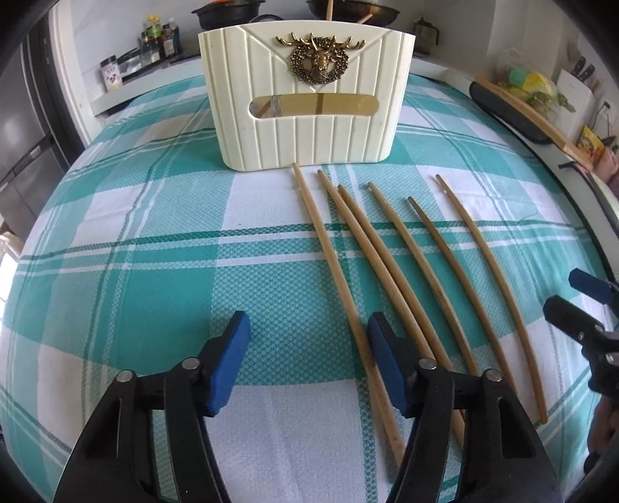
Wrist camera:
Q: From the camera, how far is the point at (175,82) in centimeters? Answer in a sentence.
A: The distance from the camera to the point at (175,82) is 41.0 centimeters.
Q: What's the distance to the point at (287,168) from the camera position in centimeters? Answer in a sentence.
A: The estimated depth of the point at (287,168) from the camera is 19.5 centimeters.
Q: Is the point at (249,80) nearer the camera than the point at (484,247) is? Reply YES or NO.
A: YES.
Q: how far is it the point at (296,266) to the point at (195,71)
Report lengths in centimeters. Answer in a sentence.
A: The real-world distance between the point at (296,266) and the point at (195,71) is approximately 58.7 centimeters.
Q: Where along the depth axis is the point at (152,320), counting from the camera in centimeters? Answer in a sentence.
A: The photo places the point at (152,320) at a depth of 11.9 centimeters.
Q: Where along the depth axis is the point at (195,71), counting from the camera in centimeters? Answer in a sentence.
A: The point at (195,71) is at a depth of 40.2 centimeters.
Q: Say the depth of the point at (296,266). Report lengths in centimeters. Answer in a sentence.
A: The point at (296,266) lies at roughly 14.2 centimeters from the camera.
